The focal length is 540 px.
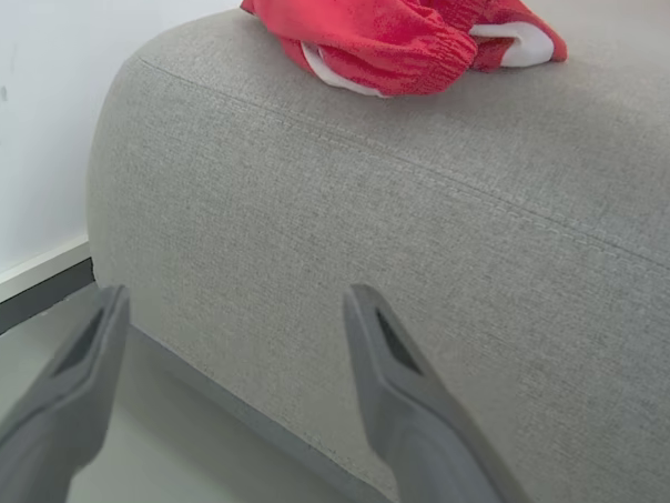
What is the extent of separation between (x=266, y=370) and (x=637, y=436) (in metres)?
0.215

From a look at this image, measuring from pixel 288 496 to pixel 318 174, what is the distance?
30.0cm

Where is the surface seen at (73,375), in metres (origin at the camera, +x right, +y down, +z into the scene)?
(-0.042, 0.020, 0.080)

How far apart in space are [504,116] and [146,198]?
0.776 feet

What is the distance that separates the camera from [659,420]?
273 millimetres

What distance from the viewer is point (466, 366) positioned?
304mm

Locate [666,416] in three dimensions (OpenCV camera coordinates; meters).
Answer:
(0.154, 0.078, 0.272)

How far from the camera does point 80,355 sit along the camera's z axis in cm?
8.5

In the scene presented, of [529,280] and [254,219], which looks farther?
[254,219]

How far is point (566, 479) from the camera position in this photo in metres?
0.298

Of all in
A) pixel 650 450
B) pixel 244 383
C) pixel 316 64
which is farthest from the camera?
pixel 244 383

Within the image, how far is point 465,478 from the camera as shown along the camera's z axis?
0.082 meters

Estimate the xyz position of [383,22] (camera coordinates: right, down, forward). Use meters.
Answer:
(0.025, -0.121, 0.298)

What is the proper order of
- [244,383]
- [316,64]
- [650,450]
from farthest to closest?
[244,383] > [316,64] > [650,450]

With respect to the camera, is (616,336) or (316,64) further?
(316,64)

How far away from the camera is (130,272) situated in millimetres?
409

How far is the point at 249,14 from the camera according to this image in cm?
40.8

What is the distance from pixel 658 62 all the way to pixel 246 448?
458 millimetres

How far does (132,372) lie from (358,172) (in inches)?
13.56

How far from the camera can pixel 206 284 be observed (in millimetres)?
372

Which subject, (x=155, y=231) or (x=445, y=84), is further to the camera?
(x=155, y=231)

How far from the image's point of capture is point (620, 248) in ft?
0.930

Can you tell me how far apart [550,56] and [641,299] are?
0.185 metres
